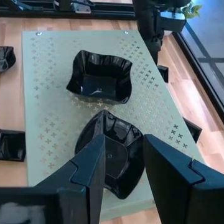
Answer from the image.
<question>For the bigger scalloped plate at x=99, y=76, what's the left/right correction for the gripper? Tell me briefly.</question>
<answer>It's 2.6 cm to the left.</answer>
<question>Left/right offset of the wavy-edged plate at x=112, y=152 with respect to the end effector? Tell me briefly.</question>
<answer>0.7 cm to the left or so.</answer>
<question>Report the distance the bigger scalloped plate at x=99, y=76 lies ahead of the fingertips along the gripper's heading. Tell me briefly.</question>
<answer>23.0 cm forward.</answer>
